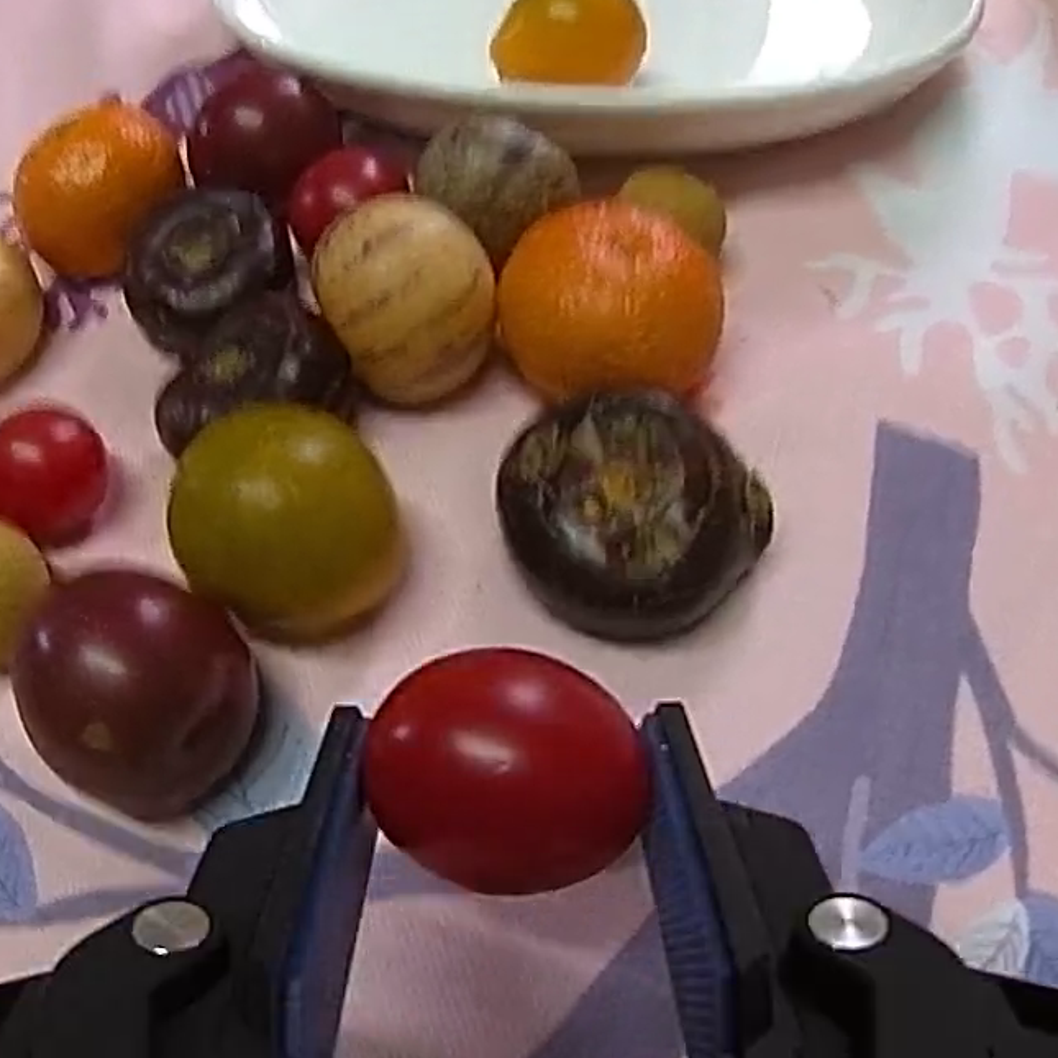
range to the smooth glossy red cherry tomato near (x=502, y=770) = 102 mm
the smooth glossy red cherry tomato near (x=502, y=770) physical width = 31 mm
